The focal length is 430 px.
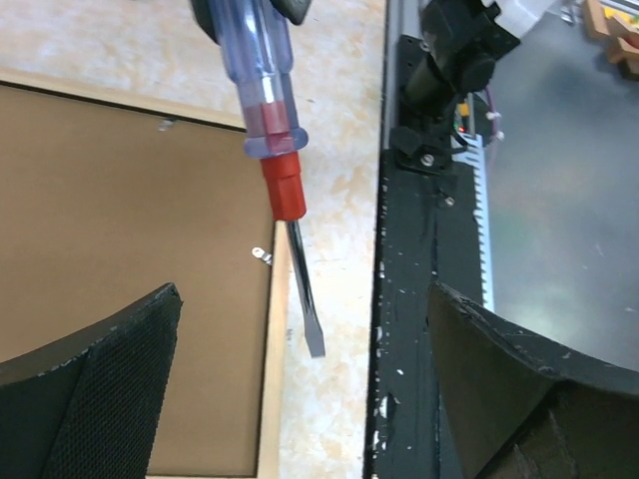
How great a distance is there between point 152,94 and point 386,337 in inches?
13.22

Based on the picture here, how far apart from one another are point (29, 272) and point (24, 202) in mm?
64

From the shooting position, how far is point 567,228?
53.2cm

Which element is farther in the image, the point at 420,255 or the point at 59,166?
the point at 420,255

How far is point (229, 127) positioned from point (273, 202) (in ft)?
1.027

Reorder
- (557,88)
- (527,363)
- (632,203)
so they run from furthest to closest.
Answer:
(557,88) > (632,203) > (527,363)

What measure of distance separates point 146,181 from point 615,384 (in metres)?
0.387

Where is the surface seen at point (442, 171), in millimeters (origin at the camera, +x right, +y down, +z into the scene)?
(140, -78, 498)

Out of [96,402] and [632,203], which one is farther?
[632,203]

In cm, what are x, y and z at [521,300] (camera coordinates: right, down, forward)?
(21.8, 6.6, 47.2)

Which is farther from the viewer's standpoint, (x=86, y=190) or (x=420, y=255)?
(x=420, y=255)

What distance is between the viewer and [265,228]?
0.404 metres

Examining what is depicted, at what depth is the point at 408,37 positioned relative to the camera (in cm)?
56.1

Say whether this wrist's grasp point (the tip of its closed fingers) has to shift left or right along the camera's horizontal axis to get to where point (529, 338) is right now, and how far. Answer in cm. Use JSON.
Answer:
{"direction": "right", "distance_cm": 5.3}

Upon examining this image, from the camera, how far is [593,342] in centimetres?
48.0

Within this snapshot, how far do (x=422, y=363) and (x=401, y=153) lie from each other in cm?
22.7

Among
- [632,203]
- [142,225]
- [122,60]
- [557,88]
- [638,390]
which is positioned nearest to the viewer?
[638,390]

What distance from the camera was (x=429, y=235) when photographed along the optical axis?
18.39 inches

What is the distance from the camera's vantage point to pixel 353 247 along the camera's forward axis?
1.436ft

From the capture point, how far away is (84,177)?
1.233 ft

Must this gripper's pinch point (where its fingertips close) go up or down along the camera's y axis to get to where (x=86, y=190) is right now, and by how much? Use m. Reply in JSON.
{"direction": "up", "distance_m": 0.063}

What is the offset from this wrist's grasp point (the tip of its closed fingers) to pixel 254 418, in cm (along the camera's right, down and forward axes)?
(-4.7, 12.4, 19.3)

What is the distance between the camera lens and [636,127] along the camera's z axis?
2.131 feet

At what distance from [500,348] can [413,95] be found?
45.1 cm

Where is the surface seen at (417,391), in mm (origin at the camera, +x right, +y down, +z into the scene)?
(90, 141, 401)

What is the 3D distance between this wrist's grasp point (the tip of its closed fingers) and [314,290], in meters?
0.260

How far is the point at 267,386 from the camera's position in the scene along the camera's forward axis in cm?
34.6
